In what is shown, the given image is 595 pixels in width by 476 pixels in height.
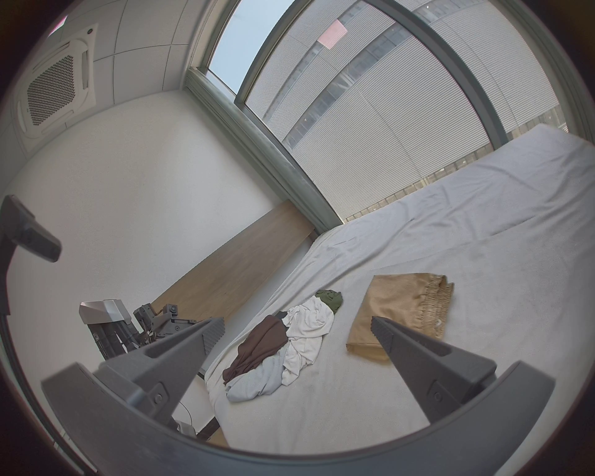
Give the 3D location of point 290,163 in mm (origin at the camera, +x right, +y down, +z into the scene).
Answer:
(-58, -653, 1326)

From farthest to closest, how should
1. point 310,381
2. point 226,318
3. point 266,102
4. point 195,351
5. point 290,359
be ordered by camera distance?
point 266,102
point 226,318
point 290,359
point 310,381
point 195,351

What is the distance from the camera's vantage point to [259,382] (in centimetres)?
40.5

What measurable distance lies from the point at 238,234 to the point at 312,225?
0.72m

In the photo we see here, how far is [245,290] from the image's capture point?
1025 mm

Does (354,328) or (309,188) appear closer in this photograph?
(354,328)

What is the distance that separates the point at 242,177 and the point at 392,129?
4.229 feet

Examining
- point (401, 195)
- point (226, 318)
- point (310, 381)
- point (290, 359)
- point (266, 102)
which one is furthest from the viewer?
point (266, 102)

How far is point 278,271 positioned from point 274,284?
11.5 centimetres

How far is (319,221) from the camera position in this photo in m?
1.49

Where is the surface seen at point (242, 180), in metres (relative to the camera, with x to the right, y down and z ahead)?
(-0.499, -0.530, 1.394)

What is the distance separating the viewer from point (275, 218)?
4.508 feet

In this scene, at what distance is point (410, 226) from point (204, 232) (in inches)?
49.43

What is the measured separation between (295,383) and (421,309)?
39.0cm

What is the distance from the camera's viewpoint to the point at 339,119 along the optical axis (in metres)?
1.01

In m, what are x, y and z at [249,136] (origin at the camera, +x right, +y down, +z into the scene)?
(-0.429, -0.922, 1.281)

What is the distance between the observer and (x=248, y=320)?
99.4 centimetres

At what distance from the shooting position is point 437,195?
2.055 feet

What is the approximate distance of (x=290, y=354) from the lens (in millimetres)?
446

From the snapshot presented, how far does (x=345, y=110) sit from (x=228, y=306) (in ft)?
5.17

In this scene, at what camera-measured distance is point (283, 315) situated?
700mm

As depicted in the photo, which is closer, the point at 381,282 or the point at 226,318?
the point at 381,282
